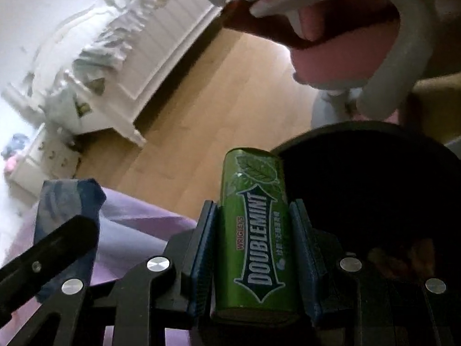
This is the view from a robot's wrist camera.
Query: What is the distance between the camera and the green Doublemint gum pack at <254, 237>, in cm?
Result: 10.0cm
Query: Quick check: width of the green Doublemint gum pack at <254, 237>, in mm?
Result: 27mm
